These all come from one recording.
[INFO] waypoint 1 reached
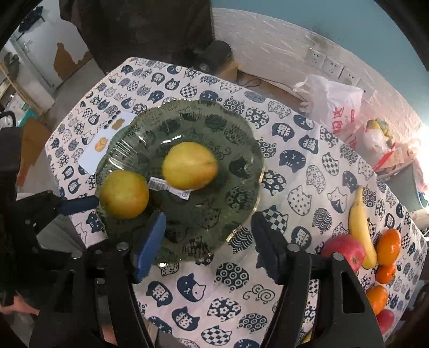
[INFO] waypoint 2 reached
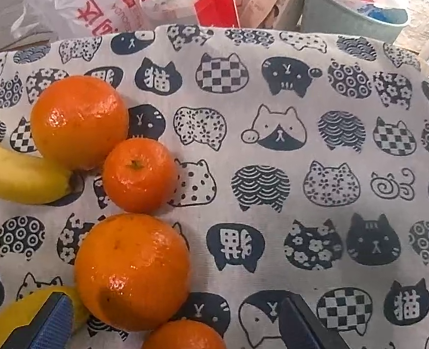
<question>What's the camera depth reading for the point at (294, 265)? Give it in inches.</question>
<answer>7.3 inches</answer>
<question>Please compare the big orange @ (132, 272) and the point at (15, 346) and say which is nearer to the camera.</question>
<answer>the point at (15, 346)</answer>
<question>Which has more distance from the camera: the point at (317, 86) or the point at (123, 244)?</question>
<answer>the point at (317, 86)</answer>
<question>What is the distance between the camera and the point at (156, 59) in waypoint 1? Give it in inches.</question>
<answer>22.6 inches</answer>
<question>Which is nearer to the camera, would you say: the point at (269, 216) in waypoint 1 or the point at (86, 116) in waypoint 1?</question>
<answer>the point at (269, 216) in waypoint 1</answer>
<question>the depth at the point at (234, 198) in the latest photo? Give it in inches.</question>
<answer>8.1 inches</answer>
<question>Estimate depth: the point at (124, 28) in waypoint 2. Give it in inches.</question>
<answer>24.8 inches</answer>
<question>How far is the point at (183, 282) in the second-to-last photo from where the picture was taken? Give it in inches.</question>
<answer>7.1 inches</answer>
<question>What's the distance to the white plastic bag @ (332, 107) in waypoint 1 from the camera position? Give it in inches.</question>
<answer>17.7 inches</answer>
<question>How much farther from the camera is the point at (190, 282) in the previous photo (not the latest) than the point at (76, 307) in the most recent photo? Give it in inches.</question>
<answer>1.3 inches</answer>
